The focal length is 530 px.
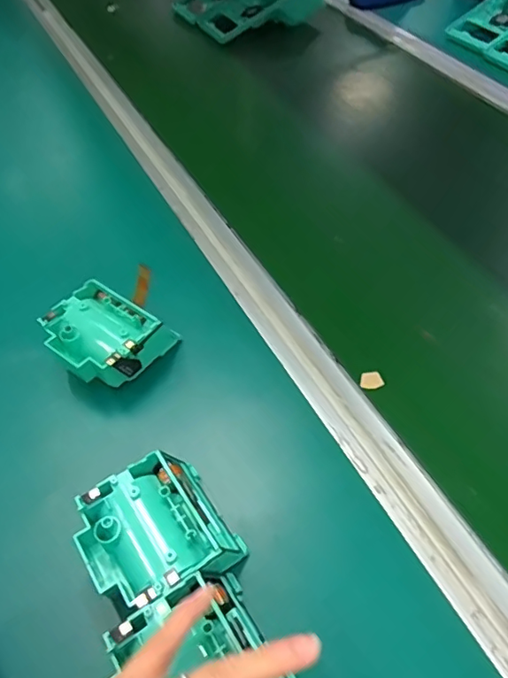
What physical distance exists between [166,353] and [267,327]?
8.6 centimetres

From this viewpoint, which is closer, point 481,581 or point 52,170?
point 481,581

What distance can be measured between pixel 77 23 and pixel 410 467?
83.9cm

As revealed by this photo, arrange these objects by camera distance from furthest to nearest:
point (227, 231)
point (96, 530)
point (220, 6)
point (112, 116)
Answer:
point (220, 6)
point (112, 116)
point (227, 231)
point (96, 530)

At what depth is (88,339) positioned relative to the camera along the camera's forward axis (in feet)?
1.260

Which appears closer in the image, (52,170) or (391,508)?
(391,508)

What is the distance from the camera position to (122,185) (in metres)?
0.940

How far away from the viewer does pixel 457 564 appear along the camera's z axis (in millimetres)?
319

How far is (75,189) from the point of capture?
2.909 feet

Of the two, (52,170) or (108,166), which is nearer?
(52,170)

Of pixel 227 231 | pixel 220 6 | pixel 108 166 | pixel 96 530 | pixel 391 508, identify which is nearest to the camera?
pixel 96 530

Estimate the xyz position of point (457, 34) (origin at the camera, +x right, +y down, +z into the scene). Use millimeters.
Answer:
(289, -434, 759)

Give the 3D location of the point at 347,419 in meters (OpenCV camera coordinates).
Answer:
(0.066, 0.056, 0.375)

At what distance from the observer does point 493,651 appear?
290mm

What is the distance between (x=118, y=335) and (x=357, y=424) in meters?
0.180

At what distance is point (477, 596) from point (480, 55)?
728mm

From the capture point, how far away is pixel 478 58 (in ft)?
2.467

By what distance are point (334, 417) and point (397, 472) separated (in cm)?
5.7

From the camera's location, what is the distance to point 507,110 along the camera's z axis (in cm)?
66.5

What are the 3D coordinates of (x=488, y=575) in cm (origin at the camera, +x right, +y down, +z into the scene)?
(13.8, 14.0, 31.5)

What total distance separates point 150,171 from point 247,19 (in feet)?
1.271

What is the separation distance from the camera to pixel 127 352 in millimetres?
375

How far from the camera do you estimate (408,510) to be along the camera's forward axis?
338mm
